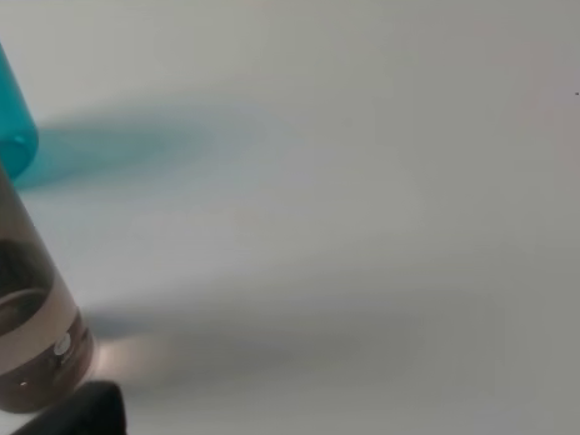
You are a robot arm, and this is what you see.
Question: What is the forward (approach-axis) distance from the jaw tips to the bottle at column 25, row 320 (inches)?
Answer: 8.0

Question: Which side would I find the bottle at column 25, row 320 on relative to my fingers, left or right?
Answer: left

